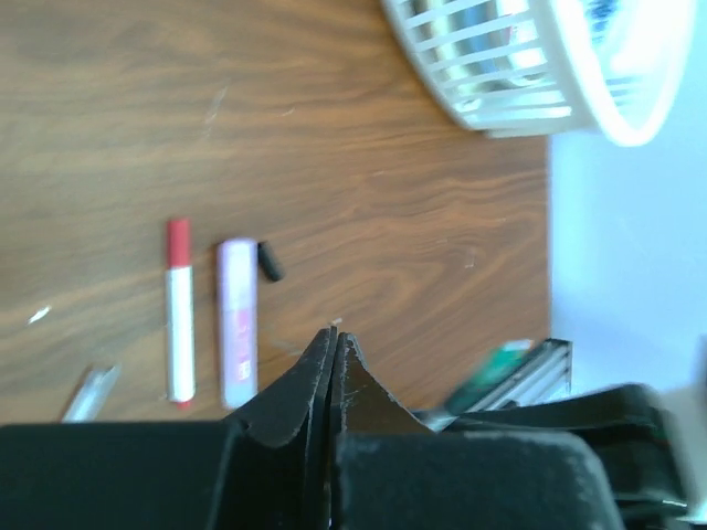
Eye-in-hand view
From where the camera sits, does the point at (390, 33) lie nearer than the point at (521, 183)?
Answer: Yes
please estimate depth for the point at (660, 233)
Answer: Around 61.4 centimetres.
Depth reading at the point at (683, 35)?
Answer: Somewhere near 48.3 centimetres.
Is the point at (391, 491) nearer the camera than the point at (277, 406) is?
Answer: Yes
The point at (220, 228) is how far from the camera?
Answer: 29.5 centimetres from the camera.
